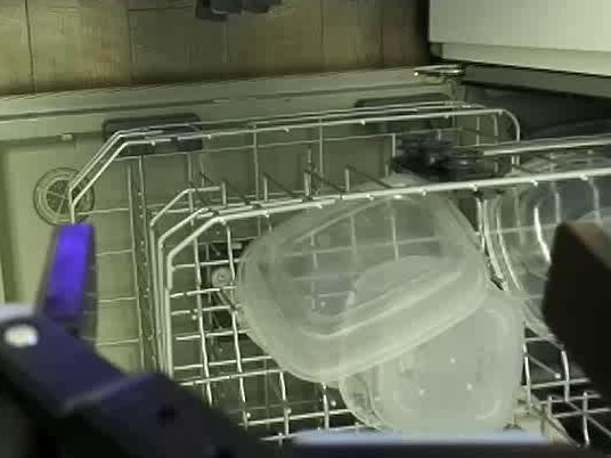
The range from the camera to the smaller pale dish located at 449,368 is 78.3 cm.
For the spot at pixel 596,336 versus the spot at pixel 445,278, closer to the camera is the spot at pixel 596,336.
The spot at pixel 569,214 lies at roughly 83.4 cm from the camera.
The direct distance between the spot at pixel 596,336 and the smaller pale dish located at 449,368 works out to 64.3 cm.
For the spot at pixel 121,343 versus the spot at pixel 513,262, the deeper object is the spot at pixel 121,343.
